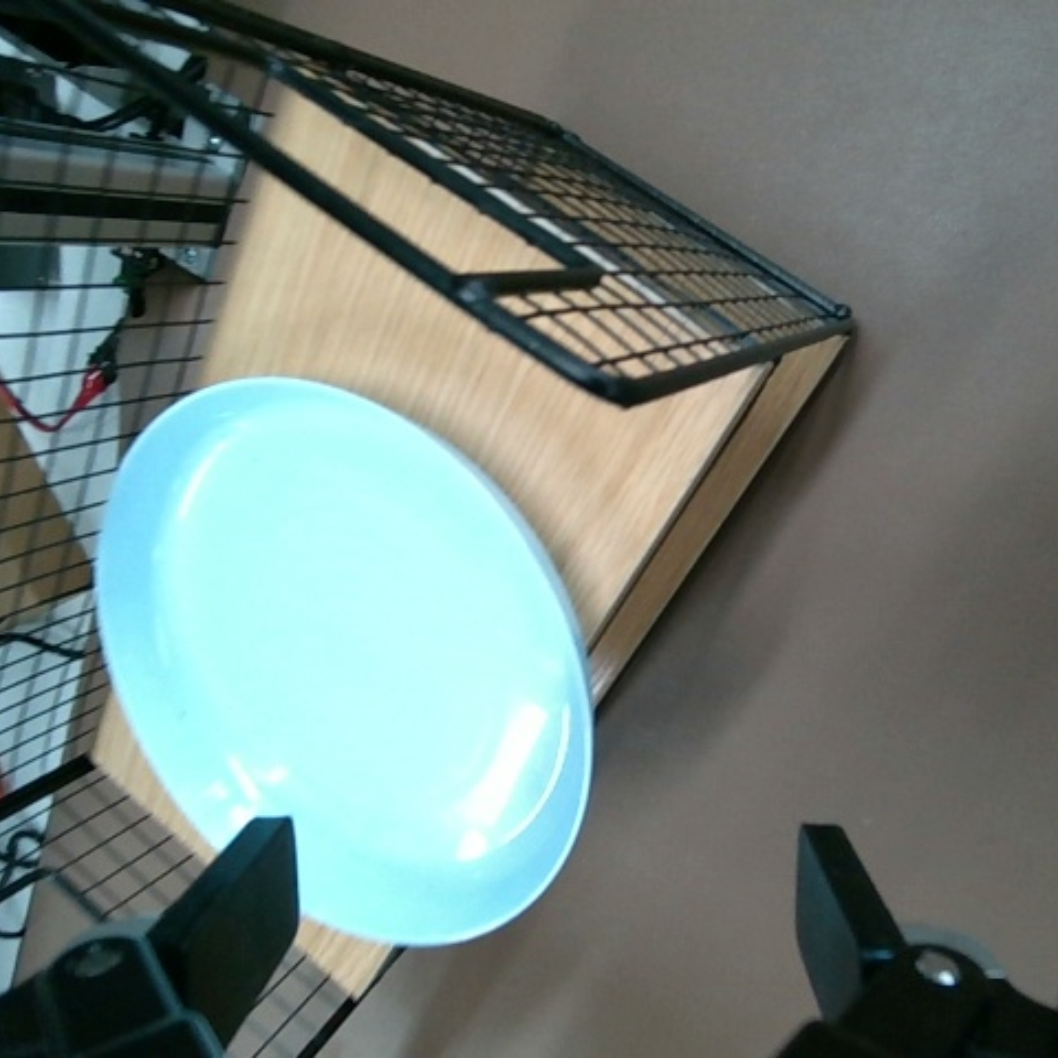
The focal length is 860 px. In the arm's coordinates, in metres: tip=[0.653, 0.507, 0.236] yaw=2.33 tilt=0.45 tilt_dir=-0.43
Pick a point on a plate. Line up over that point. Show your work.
Plate: pixel (344, 640)
Where the gripper would land: (806, 528)
Gap right in the image ≈ -0.118 m
Gap up in the image ≈ -0.008 m
Image right, in the arm's axes = (cos(yaw), sin(yaw)) = (cos(2.33), sin(2.33)) = (-0.688, 0.725)
Image up, in the arm's axes = (-sin(yaw), cos(yaw)) = (-0.725, -0.688)
Move = gap right × image right + gap up × image up = -0.118 × (-0.688, 0.725) + (-0.008) × (-0.725, -0.688) = (0.087, -0.080) m
Goal = tip + move = (0.653, 0.507) + (0.087, -0.080) = (0.740, 0.427) m
Distance to move = √(0.087² + (-0.080)²) = 0.118 m
Lined up to begin with (within 0.02 m)? 0.118 ≥ 0.02, so no
